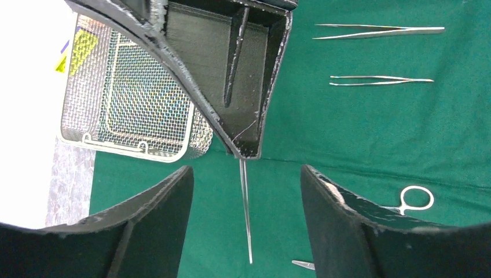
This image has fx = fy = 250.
What lateral offset separates the tweezers at pixel <381, 31> from the gripper's fingertips? A rough figure will do.
=> 150 mm to the right or so.
Tell me the distance from the viewpoint to the tweezers at pixel <381, 31>. A rough figure will do.
=> Its depth is about 277 mm.
